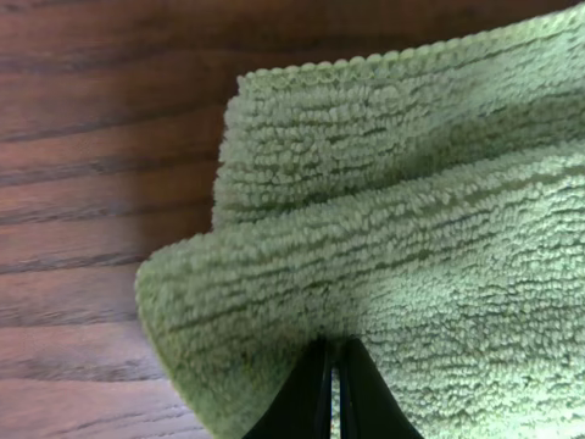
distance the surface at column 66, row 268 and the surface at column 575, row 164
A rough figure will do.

About 0.11 m.

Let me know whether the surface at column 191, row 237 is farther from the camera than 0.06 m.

Yes.

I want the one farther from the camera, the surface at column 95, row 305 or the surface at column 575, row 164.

The surface at column 95, row 305.

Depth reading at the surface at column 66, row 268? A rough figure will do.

About 0.09 m.

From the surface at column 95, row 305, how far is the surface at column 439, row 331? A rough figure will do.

About 0.08 m.

